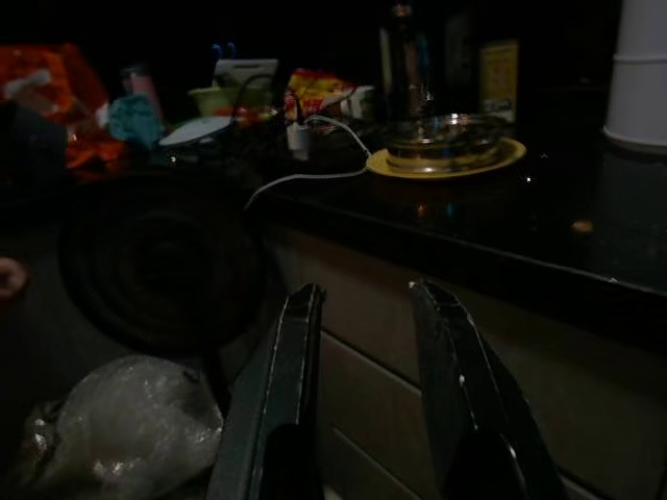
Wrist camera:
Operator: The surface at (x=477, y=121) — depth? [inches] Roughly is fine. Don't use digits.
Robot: twenty-three inches
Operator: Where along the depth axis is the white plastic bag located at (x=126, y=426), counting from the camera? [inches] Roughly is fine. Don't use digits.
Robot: twenty-nine inches
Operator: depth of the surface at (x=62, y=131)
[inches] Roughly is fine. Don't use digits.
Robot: thirty-three inches
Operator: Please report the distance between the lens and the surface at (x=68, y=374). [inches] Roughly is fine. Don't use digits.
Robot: thirty-seven inches
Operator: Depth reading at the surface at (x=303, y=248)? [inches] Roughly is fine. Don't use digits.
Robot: twenty-four inches
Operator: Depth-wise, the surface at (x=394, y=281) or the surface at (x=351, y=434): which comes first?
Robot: the surface at (x=394, y=281)
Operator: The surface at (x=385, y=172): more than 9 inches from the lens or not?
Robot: yes
